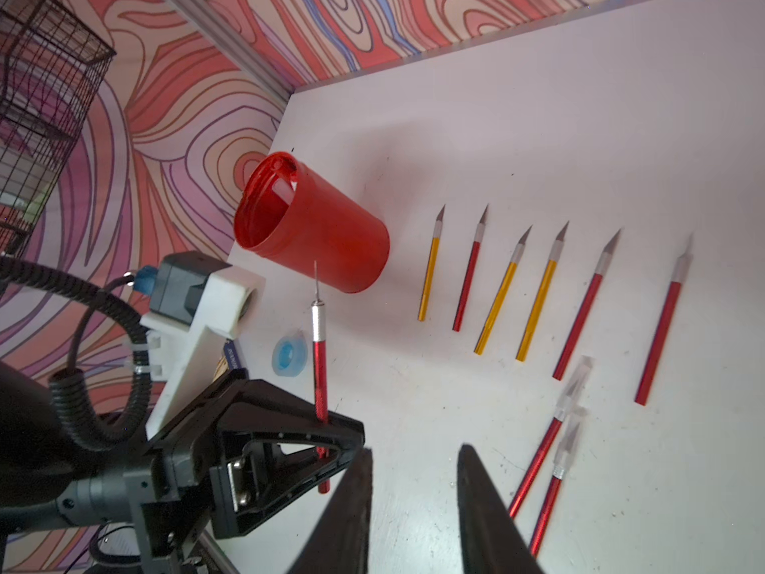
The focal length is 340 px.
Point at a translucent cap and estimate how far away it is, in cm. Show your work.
Pixel: (578, 380)
Edge pixels: (558, 419), (589, 357)
Span in pixels = √((589 - 558)² + (419 - 357)²) = 69 px
Physical span ≈ 5.6 cm
Distance = focal length · physical span / span in pixels = 340 · 5.6 / 69 = 27.6 cm
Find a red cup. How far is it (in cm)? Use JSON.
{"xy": [300, 226], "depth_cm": 33.1}
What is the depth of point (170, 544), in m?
0.17
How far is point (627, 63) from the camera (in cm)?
35.7
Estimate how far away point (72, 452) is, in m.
0.18
